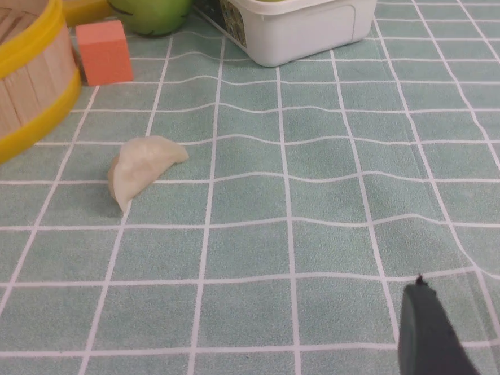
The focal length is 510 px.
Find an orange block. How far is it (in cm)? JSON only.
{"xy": [100, 36], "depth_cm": 39.0}
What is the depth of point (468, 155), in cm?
34.2
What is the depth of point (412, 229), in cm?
29.1
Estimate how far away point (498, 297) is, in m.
0.258
